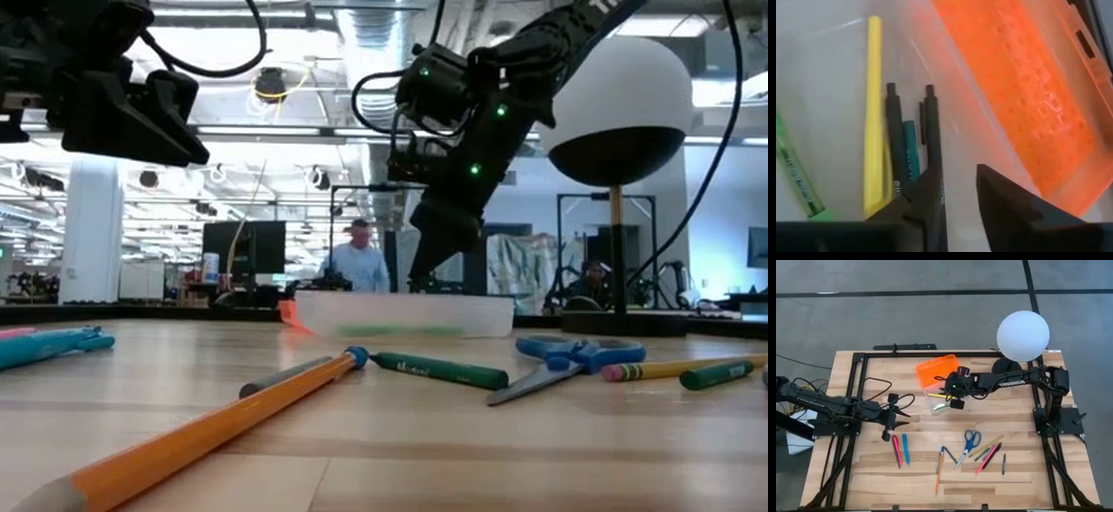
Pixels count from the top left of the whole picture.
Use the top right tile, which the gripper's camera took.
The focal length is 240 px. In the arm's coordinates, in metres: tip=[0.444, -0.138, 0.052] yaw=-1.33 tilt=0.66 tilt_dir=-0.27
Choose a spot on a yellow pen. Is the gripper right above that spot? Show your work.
Yellow pen: pixel (874, 109)
Going straight down, the gripper lands at: (919, 175)
Gap right in the image ≈ -0.035 m
Gap up in the image ≈ 0.042 m
Image right, in the arm's axes = (cos(yaw), sin(yaw)) = (cos(-1.33), sin(-1.33)) = (0.238, -0.971)
Image up, in the arm's axes = (-sin(yaw), cos(yaw)) = (0.971, 0.238)
Move = gap right * image right + gap up * image up = -0.035 * (0.238, -0.971) + 0.042 * (0.971, 0.238) = (0.032, 0.044) m
Goal = tip + move = (0.444, -0.138) + (0.032, 0.044) = (0.476, -0.094) m
Length of the move = sqrt(0.032^2 + 0.044^2) = 0.054 m
Lined up (within 0.02 m)? 0.054 >= 0.02, so no
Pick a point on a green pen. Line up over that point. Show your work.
Green pen: pixel (779, 156)
Going straight down, the gripper lands at: (919, 175)
Gap right in the image ≈ -0.085 m
Gap up in the image ≈ 0.010 m
Image right, in the arm's axes = (cos(yaw), sin(yaw)) = (cos(-1.33), sin(-1.33)) = (0.238, -0.971)
Image up, in the arm's axes = (-sin(yaw), cos(yaw)) = (0.971, 0.238)
Move = gap right * image right + gap up * image up = -0.085 * (0.238, -0.971) + 0.010 * (0.971, 0.238) = (-0.011, 0.085) m
Goal = tip + move = (0.444, -0.138) + (-0.011, 0.085) = (0.433, -0.053) m
Length of the move = sqrt((-0.011)^2 + 0.085^2) = 0.086 m
Already lined up (within 0.02 m)? 0.086 >= 0.02, so no
